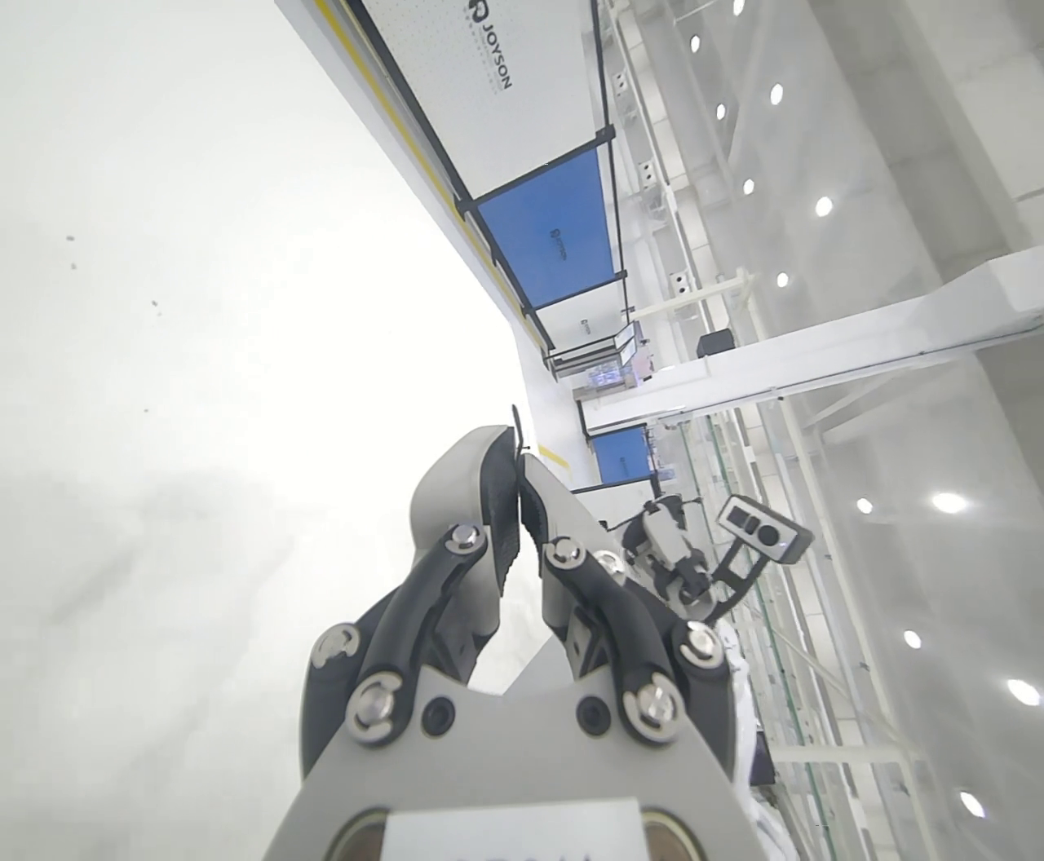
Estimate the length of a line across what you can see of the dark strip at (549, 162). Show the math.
True size: about 76.0 cm
Endpoints: (458, 208), (614, 130)
Size in pixels = sqrt((614 - 458)^2 + (208 - 130)^2) = 174 px
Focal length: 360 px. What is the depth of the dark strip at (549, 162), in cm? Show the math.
Distance = focal length * true size / size in pixels = 360 * 76.0 / 174 = 157.2 cm
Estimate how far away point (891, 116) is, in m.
2.504
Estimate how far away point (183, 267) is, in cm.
16.9
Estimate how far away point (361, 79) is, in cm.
123.4
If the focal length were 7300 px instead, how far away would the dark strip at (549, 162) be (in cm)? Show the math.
Distance = focal length * true size / size in pixels = 7300 * 76.0 / 174 = 3188.5 cm
